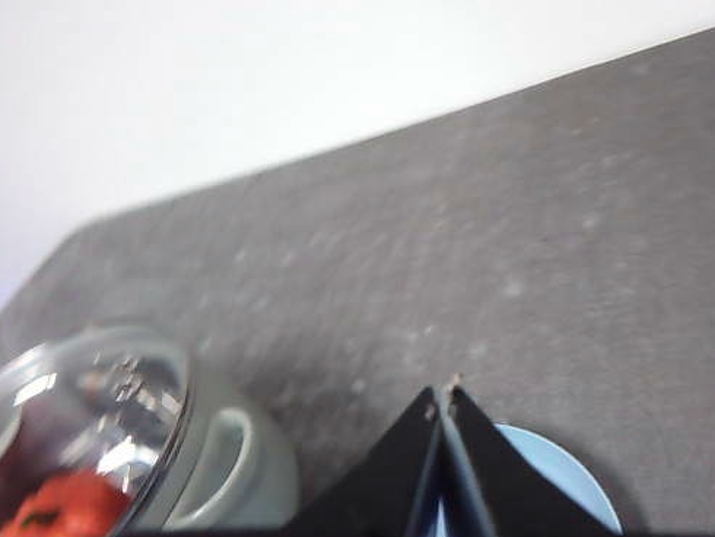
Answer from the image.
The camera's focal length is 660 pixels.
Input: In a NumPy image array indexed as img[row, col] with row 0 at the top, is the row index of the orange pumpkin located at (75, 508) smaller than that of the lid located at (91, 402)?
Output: no
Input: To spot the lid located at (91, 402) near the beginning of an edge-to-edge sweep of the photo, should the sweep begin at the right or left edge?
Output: left
